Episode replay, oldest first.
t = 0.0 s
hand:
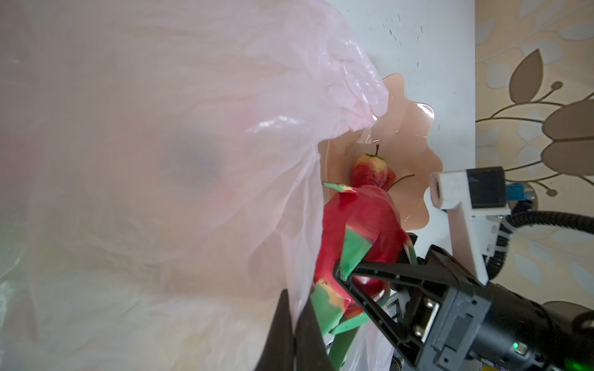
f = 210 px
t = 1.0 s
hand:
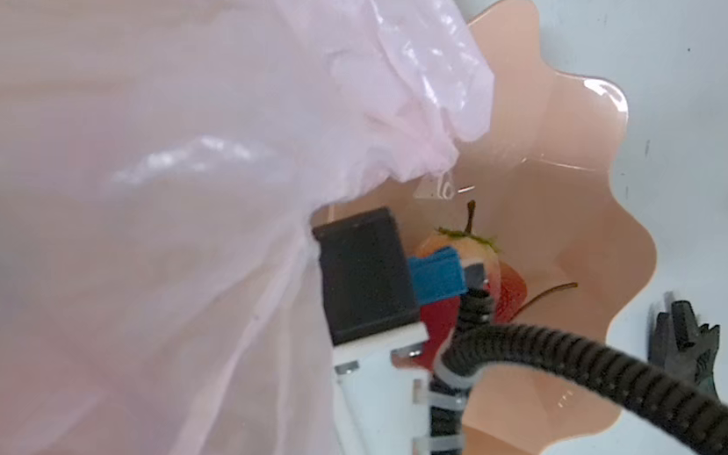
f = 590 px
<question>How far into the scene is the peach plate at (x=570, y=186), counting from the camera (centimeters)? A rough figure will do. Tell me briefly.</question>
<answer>Somewhere near 42 cm.</answer>
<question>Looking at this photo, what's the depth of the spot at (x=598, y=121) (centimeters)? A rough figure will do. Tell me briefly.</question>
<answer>41 cm.</answer>
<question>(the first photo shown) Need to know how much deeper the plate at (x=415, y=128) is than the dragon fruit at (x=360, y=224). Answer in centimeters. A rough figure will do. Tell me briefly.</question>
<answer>About 20 cm.</answer>
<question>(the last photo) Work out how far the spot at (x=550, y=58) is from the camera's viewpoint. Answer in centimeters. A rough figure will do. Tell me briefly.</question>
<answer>About 46 cm.</answer>
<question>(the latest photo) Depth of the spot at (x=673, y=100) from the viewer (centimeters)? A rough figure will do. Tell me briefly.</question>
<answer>Somewhere near 56 cm.</answer>
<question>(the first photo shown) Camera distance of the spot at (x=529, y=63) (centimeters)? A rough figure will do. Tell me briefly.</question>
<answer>About 49 cm from the camera.</answer>
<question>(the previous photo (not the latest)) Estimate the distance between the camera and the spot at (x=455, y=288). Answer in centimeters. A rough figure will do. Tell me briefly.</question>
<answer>Close to 14 cm.</answer>
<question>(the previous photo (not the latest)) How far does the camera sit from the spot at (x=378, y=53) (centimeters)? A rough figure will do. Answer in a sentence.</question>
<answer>It's 37 cm away.</answer>
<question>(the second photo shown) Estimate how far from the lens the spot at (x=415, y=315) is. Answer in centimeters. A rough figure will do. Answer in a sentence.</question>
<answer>The depth is 17 cm.</answer>
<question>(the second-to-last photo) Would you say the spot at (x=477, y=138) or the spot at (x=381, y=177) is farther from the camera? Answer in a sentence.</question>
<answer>I think the spot at (x=477, y=138).</answer>
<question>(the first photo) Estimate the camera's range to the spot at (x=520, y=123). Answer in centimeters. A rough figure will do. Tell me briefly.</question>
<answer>Around 52 cm.</answer>
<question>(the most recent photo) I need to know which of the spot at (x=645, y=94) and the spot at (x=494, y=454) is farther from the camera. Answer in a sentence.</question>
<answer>The more distant is the spot at (x=645, y=94).</answer>
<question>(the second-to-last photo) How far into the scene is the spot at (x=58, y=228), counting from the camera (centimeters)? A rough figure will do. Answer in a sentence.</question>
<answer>The depth is 20 cm.</answer>
